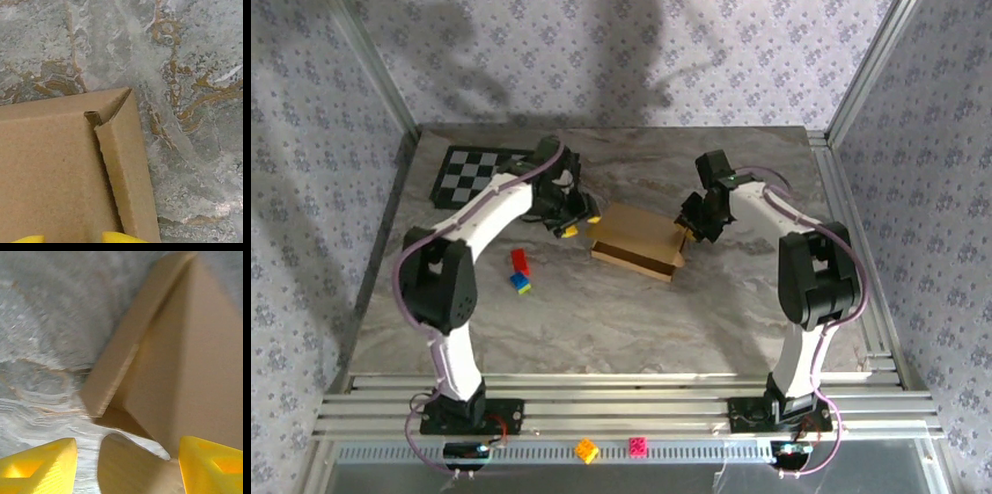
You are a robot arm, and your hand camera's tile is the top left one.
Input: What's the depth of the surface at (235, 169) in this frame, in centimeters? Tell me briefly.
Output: The estimated depth of the surface at (235, 169) from the camera is 13.5 cm.
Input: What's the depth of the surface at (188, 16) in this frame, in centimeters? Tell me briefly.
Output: The estimated depth of the surface at (188, 16) from the camera is 11.8 cm.
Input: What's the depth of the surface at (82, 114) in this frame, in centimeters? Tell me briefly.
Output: The estimated depth of the surface at (82, 114) from the camera is 9.8 cm.
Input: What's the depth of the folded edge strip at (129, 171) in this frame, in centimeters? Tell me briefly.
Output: The estimated depth of the folded edge strip at (129, 171) from the camera is 11.2 cm.
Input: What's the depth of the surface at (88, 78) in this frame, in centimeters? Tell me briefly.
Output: The estimated depth of the surface at (88, 78) from the camera is 13.8 cm.
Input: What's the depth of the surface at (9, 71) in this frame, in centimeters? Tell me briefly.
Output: The estimated depth of the surface at (9, 71) from the camera is 14.7 cm.
